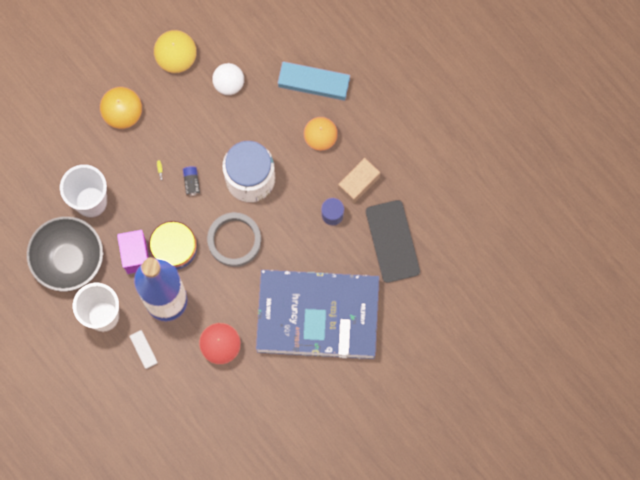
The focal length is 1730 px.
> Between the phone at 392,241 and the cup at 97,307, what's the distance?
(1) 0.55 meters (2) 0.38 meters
1
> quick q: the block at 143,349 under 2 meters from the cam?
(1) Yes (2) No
2
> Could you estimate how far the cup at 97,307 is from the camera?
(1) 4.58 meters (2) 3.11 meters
2
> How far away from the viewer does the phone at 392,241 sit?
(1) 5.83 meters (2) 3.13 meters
2
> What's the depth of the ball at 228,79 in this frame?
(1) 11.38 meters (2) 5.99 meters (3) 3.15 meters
3
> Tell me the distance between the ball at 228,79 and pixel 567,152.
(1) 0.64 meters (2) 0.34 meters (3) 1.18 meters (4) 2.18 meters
1
